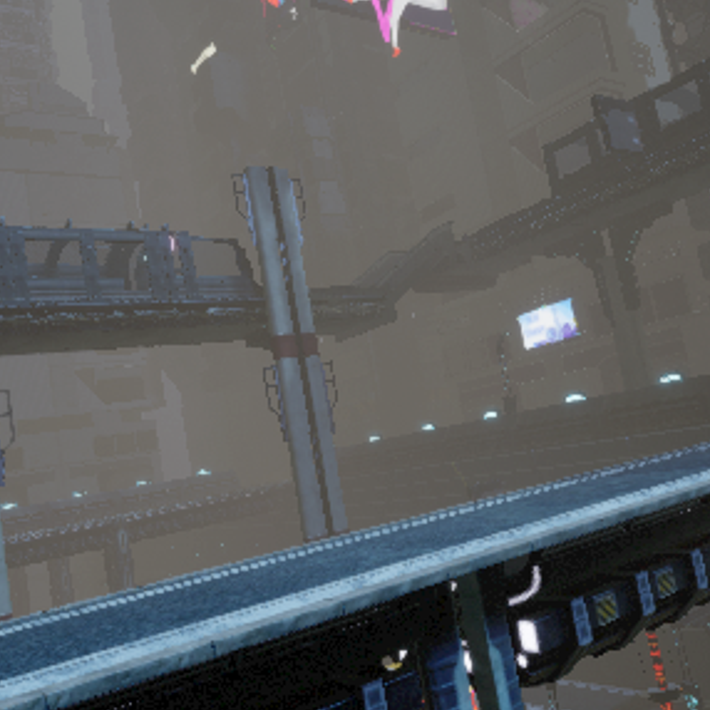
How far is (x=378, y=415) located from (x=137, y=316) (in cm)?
4500

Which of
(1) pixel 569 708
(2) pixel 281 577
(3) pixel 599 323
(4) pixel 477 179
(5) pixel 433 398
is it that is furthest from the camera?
(5) pixel 433 398

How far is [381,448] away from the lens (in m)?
54.0

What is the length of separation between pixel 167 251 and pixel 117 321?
3.79 meters

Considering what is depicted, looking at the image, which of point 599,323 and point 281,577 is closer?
point 281,577

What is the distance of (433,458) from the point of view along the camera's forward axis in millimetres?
49494

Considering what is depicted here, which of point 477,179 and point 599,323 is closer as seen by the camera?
point 599,323

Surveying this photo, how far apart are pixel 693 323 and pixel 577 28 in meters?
23.3

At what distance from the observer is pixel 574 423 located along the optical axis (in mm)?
40455

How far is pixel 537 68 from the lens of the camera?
5973 centimetres

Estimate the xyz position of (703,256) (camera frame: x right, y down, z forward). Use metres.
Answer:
(20.09, -5.66, 44.77)

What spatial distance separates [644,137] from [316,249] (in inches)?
1793

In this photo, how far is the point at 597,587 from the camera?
1074 centimetres

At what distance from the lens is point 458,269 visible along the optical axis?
47.5m

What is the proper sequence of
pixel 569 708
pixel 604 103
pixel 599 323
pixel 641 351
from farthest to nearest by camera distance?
pixel 599 323 > pixel 641 351 > pixel 569 708 > pixel 604 103

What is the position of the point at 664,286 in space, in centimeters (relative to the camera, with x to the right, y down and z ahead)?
(2063, -457, 5196)

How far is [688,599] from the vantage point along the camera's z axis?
36.5ft

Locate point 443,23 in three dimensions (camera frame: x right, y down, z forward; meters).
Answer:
(7.41, -27.41, 64.89)

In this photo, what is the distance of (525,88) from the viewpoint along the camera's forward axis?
60.7m

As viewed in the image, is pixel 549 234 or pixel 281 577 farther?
pixel 549 234

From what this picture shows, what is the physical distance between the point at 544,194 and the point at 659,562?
51.1 m

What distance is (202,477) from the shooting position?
76657 millimetres

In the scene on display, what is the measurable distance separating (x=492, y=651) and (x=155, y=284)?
2786cm
